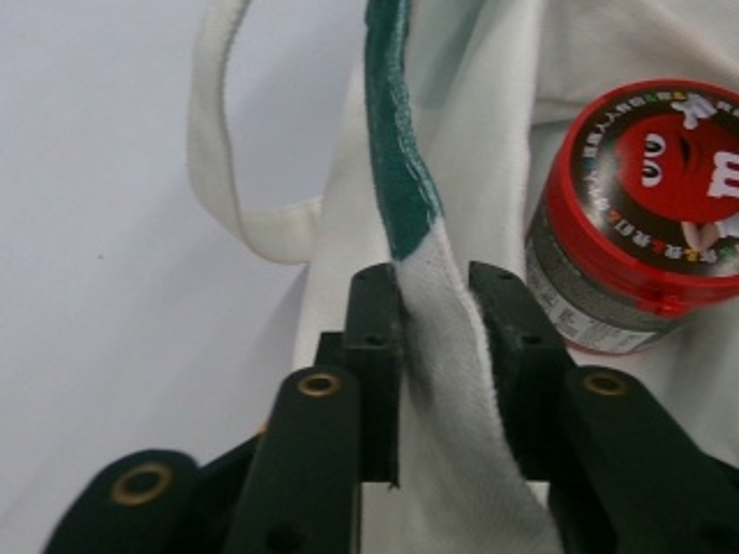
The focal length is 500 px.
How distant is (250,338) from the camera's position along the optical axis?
0.20 metres

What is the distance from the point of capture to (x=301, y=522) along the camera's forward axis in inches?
1.95

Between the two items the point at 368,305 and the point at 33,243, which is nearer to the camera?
the point at 368,305

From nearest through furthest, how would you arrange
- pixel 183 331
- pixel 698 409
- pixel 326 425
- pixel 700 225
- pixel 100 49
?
pixel 326 425, pixel 700 225, pixel 698 409, pixel 183 331, pixel 100 49

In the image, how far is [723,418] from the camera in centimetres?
16.9

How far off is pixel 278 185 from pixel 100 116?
0.355ft

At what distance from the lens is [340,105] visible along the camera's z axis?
0.802ft

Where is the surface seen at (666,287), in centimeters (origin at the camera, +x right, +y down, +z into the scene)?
(7.3, 0.3, 12.1)

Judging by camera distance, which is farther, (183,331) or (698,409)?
(183,331)

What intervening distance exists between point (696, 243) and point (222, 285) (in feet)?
0.56

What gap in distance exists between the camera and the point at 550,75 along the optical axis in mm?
196

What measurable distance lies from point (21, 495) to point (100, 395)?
4.3cm

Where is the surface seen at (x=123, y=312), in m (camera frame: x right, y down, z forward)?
(-0.104, 0.015, 0.214)

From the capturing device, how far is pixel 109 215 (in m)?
0.23

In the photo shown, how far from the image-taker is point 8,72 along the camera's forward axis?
0.28 metres

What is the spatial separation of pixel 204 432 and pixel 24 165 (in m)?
0.17

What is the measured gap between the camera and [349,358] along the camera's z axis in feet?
0.25

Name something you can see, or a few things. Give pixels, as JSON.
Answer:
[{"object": "white cloth bag", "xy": [467, 162]}]
